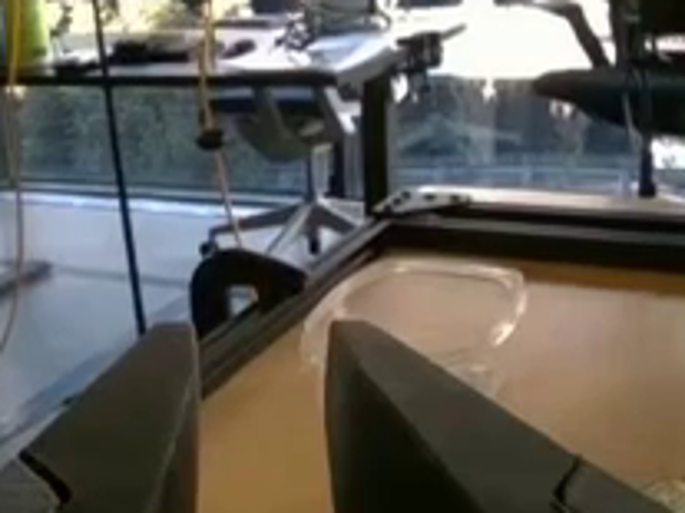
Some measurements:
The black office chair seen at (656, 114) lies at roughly 2.455 m from the camera.
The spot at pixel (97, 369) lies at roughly 2.576 m from the camera.
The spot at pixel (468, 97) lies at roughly 3.236 m from the camera.
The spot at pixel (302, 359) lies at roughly 0.638 m from the camera.
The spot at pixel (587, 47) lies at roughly 2.929 m from the camera.
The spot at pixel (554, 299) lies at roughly 0.728 m from the camera.
